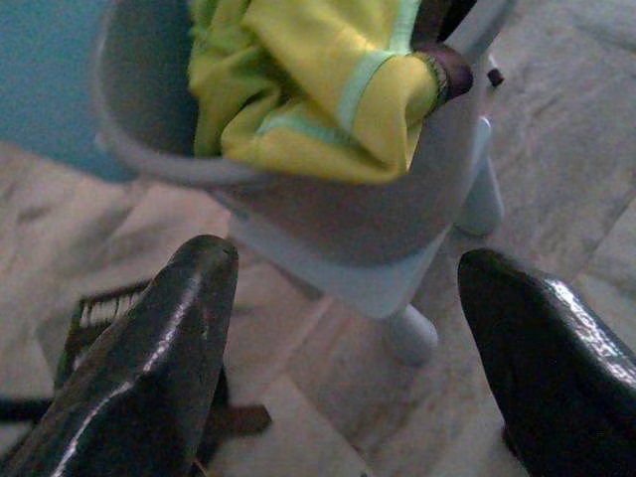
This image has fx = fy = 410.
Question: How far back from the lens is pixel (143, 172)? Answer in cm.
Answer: About 23.2 cm.

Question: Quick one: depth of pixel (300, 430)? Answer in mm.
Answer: About 746 mm.

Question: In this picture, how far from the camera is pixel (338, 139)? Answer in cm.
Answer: About 17.8 cm.

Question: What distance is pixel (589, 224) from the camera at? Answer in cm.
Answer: About 69.5 cm.

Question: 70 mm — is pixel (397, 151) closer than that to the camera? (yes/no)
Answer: No.

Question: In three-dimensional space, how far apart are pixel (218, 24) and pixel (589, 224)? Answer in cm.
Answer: About 69.7 cm.

